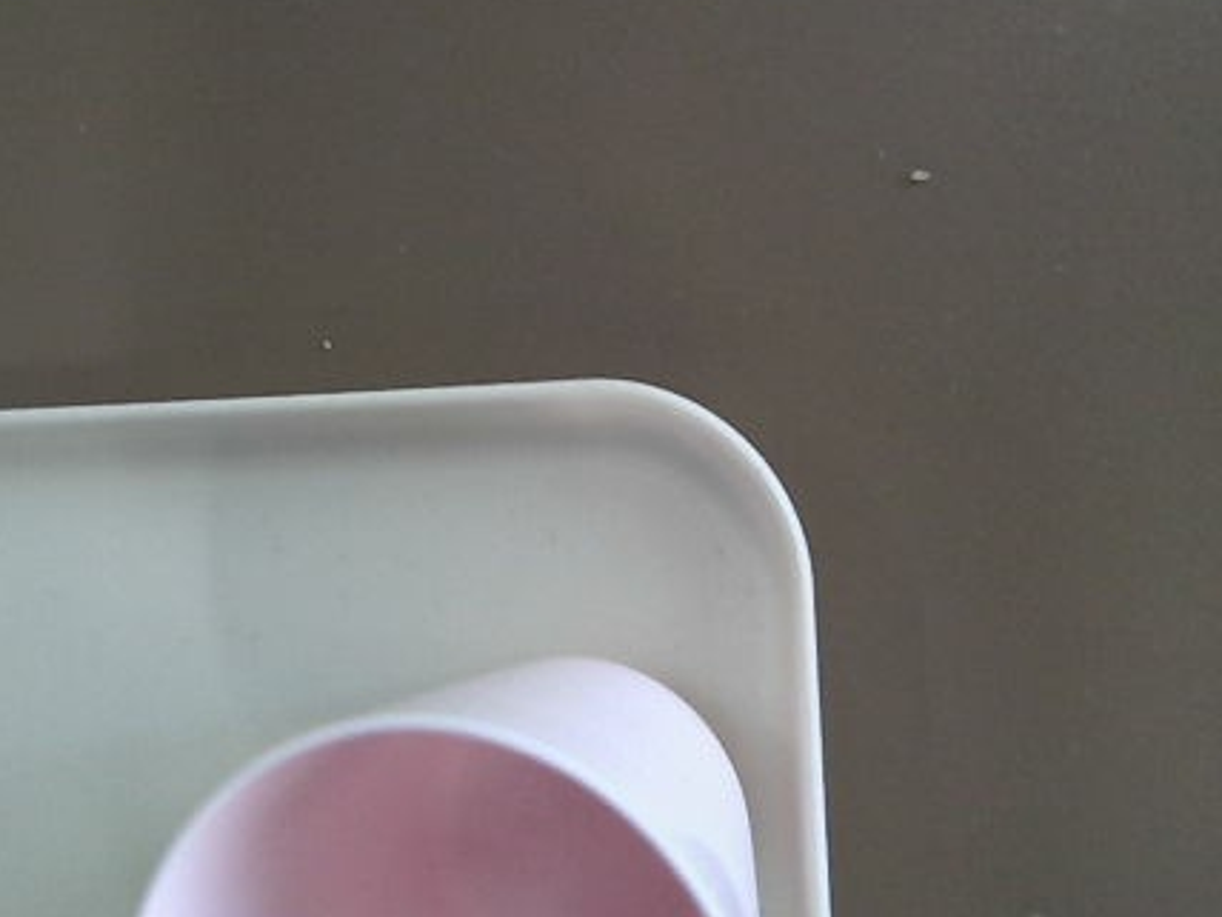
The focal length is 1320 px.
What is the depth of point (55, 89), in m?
0.252
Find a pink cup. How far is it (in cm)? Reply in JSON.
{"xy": [503, 855], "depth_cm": 22.4}
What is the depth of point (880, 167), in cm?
22.0
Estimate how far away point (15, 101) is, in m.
0.254
